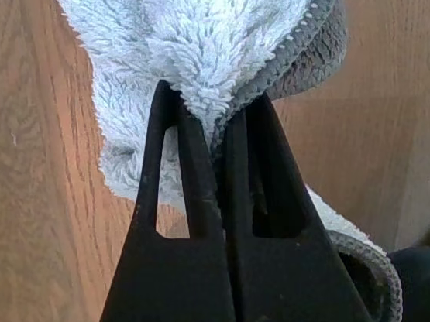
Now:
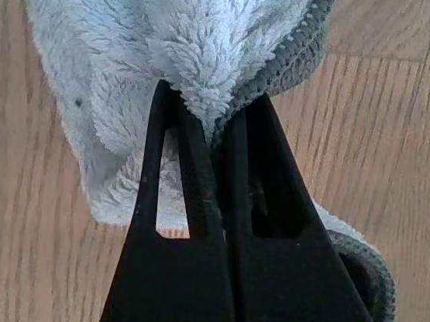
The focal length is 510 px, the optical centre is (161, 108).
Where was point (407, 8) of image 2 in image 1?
out of view
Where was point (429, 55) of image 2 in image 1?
out of view
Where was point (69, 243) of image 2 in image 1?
out of view
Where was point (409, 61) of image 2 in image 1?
out of view
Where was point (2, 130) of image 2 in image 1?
out of view
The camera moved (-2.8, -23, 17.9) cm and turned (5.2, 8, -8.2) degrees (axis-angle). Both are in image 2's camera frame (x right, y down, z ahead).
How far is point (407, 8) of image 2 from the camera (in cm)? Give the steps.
Match in image 1: out of view, so can't triangulate
Depth by eye: about 21.9 cm
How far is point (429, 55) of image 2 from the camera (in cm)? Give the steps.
Match in image 1: out of view, so can't triangulate
Depth by eye: about 22.7 cm
